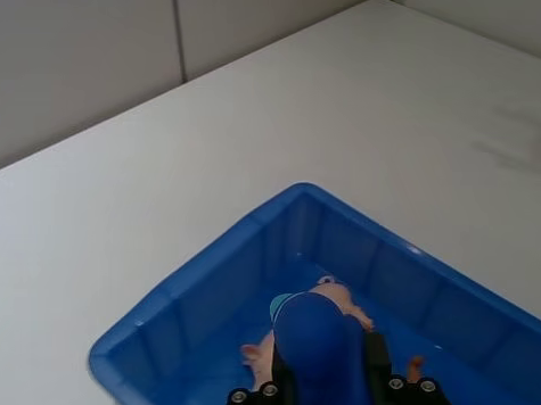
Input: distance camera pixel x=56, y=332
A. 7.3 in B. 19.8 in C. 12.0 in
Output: C.
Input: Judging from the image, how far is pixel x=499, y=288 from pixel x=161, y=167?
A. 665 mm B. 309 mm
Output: B.
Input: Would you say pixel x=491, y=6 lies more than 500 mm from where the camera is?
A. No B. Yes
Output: B.
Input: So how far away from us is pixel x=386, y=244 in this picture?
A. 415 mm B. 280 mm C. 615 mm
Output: B.
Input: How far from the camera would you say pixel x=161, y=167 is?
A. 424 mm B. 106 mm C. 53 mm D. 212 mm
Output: A.
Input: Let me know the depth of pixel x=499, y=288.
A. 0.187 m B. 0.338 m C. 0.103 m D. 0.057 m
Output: B.
